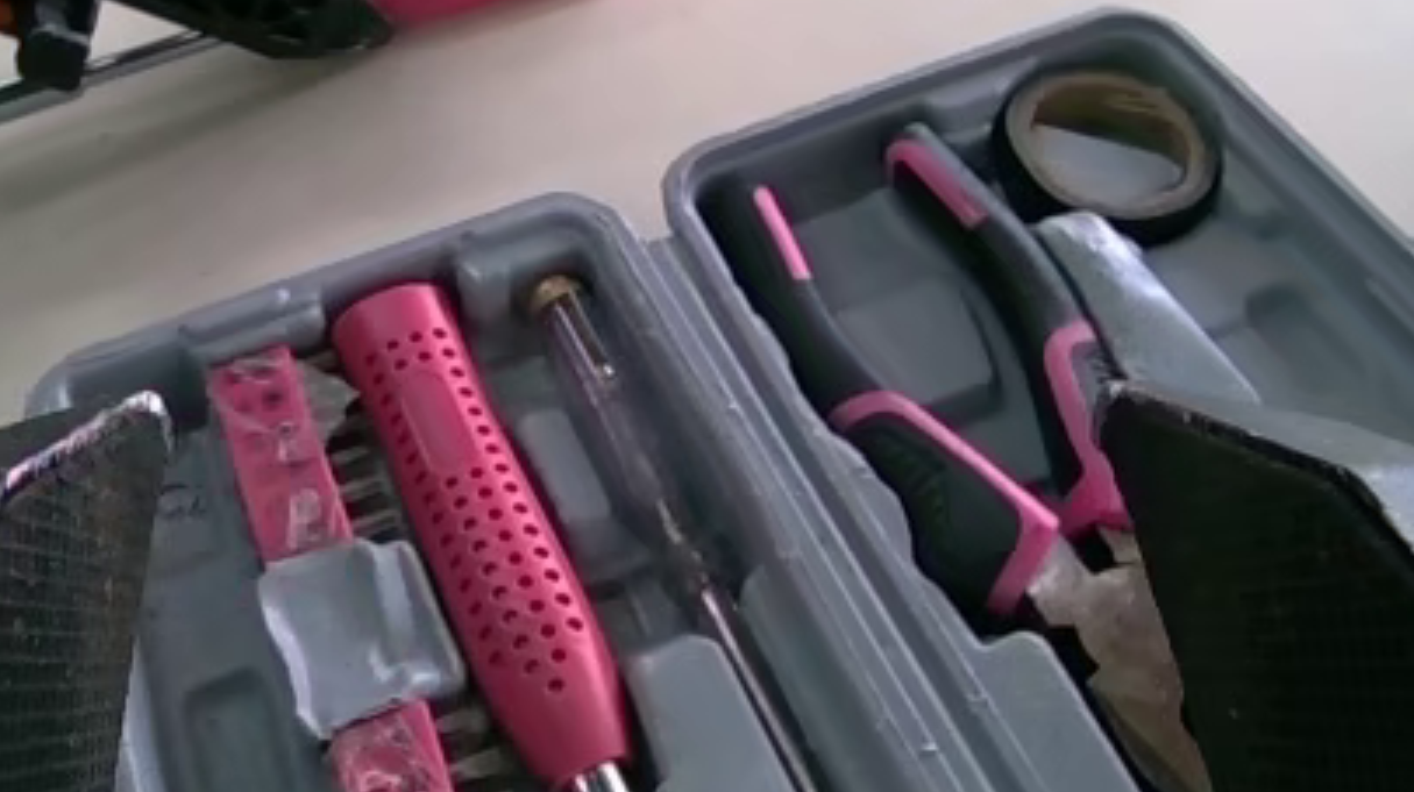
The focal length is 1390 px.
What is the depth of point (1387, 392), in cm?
23.9
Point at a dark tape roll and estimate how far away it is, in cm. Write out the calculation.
Position in the image: (1091, 137)
Edges: (993, 128), (1218, 175)
Apparent size = √((1218 - 993)² + (175 - 128)²) = 230 px
Real size ≈ 4.4 cm
Distance from the camera = focal length · real size / apparent size = 1390 · 4.4 / 230 = 26.6 cm
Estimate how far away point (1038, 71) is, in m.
0.286
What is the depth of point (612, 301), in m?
0.260
